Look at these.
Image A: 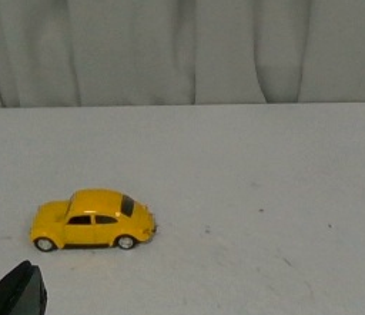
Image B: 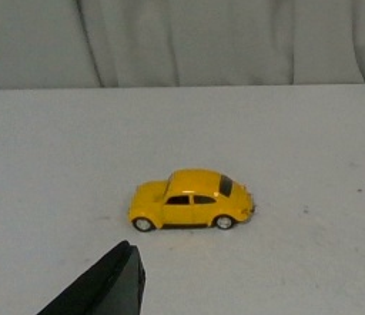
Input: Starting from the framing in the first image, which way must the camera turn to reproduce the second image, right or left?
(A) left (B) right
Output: A
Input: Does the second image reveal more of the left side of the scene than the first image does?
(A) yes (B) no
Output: A
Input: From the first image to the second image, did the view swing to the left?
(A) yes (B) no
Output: A
